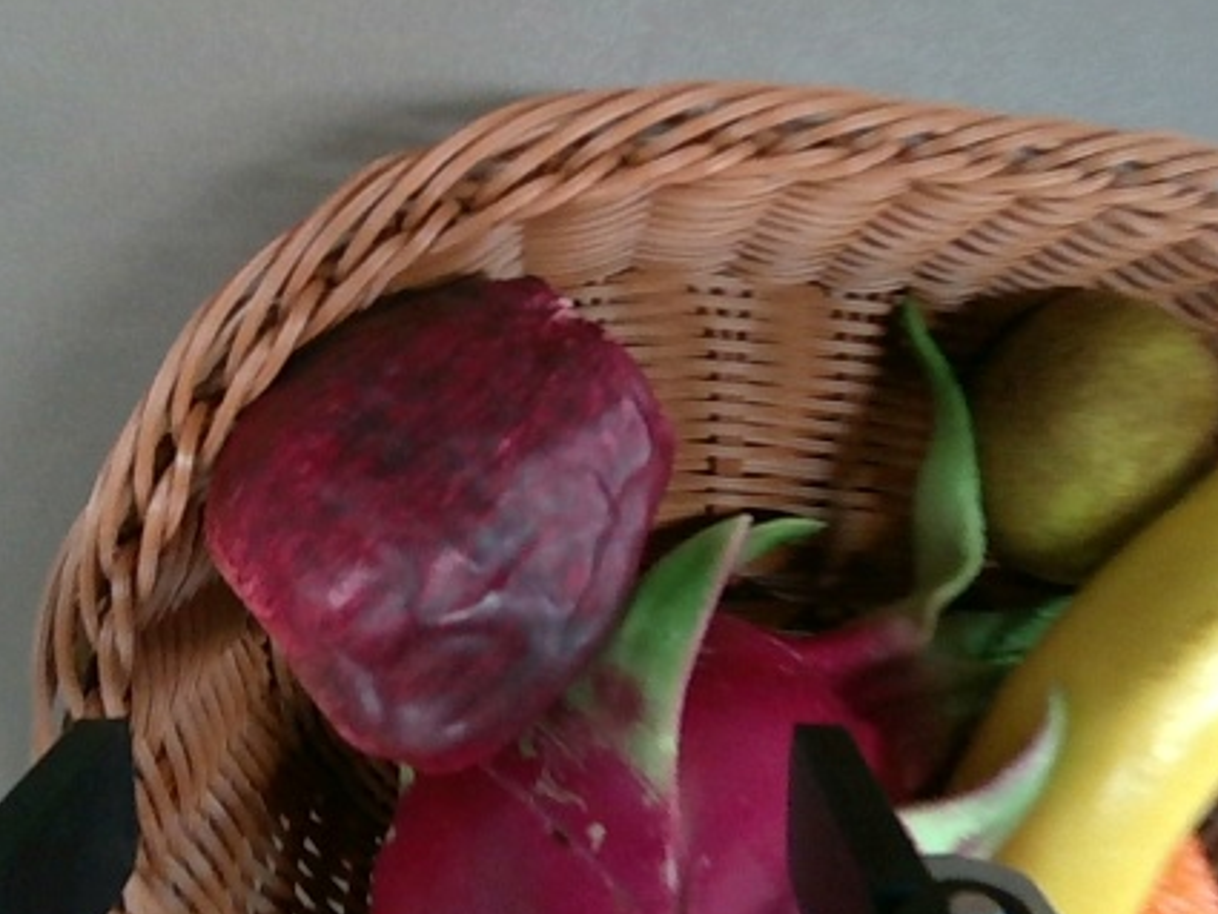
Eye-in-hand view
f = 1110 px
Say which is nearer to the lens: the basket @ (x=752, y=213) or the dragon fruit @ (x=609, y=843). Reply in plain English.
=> Between the basket @ (x=752, y=213) and the dragon fruit @ (x=609, y=843), the lens is nearest to the dragon fruit.
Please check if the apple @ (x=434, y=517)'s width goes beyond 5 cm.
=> Yes.
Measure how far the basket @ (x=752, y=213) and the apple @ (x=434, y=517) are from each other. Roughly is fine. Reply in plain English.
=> From the basket @ (x=752, y=213) to the apple @ (x=434, y=517) it is 10 cm.
